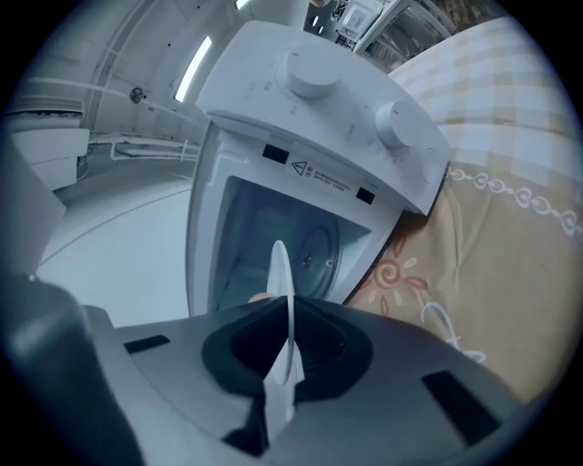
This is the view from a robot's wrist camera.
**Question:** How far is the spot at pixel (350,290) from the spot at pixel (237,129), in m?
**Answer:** Roughly 0.242 m.

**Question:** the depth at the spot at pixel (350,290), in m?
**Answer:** Roughly 0.191 m.

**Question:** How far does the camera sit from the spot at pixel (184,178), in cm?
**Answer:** Roughly 202.8 cm.

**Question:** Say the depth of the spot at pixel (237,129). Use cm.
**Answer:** Roughly 9.5 cm.

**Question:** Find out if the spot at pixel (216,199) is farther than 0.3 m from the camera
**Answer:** Nope.

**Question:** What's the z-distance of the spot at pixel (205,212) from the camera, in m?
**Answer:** Roughly 0.121 m.

